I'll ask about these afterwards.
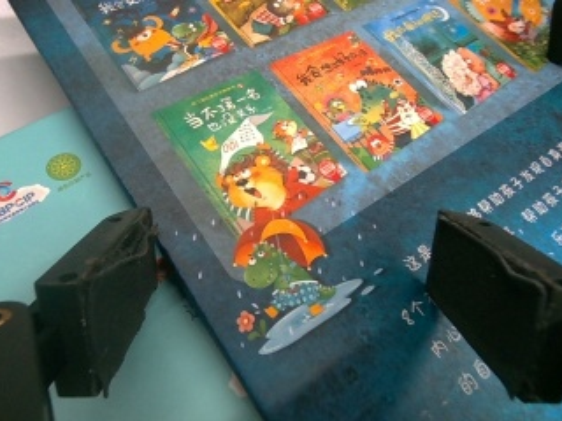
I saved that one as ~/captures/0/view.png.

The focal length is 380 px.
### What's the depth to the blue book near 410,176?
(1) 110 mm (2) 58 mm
1

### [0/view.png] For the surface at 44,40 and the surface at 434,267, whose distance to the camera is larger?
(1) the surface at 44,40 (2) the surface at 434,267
1

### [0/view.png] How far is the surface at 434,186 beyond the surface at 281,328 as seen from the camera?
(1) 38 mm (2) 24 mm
2

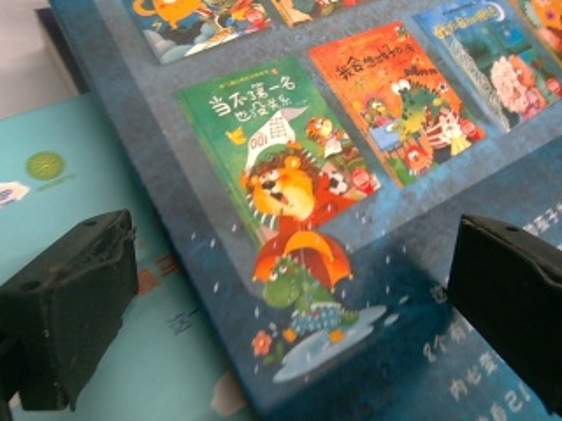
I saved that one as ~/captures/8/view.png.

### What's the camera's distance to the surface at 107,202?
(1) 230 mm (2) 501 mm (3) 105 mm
3

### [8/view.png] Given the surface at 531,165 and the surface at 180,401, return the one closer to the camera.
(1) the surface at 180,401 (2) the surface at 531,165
1

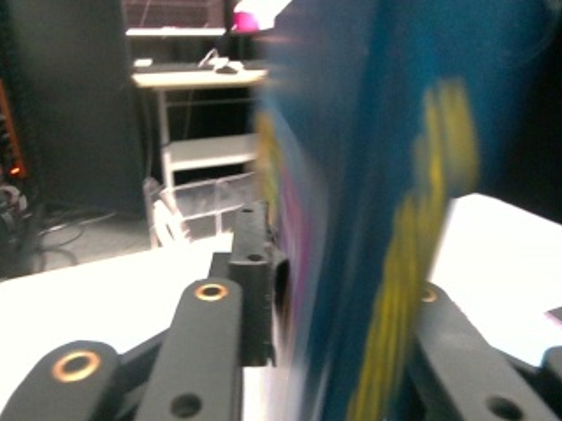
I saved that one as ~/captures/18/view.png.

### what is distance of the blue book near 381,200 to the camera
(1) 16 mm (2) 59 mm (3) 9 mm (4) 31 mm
2

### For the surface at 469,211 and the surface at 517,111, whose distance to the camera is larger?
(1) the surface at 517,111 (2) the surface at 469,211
1

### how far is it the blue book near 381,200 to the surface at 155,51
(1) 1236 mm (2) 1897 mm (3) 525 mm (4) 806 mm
2

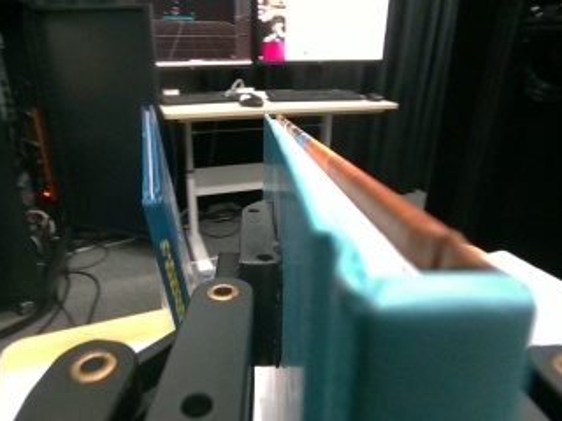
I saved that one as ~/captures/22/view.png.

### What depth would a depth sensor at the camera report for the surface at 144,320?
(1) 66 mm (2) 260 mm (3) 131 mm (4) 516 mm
4

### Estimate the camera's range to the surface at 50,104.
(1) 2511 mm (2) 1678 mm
2

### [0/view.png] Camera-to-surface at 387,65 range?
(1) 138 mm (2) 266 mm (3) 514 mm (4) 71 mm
1

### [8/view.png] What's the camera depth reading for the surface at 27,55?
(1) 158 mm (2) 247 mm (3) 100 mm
1

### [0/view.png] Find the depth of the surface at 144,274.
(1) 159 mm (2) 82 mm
2

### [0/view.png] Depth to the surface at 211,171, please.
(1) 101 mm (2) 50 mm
1

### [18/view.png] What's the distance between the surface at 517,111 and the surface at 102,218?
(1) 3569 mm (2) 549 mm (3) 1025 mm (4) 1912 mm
4

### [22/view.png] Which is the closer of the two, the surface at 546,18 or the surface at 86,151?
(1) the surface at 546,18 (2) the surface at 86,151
1

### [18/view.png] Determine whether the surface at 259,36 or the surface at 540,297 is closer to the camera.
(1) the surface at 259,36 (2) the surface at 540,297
2

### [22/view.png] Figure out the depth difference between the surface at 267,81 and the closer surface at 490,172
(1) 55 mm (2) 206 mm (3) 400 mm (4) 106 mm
3

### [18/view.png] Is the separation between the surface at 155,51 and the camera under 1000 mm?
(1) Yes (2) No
2

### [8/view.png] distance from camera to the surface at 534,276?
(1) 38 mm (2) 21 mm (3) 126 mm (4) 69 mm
4

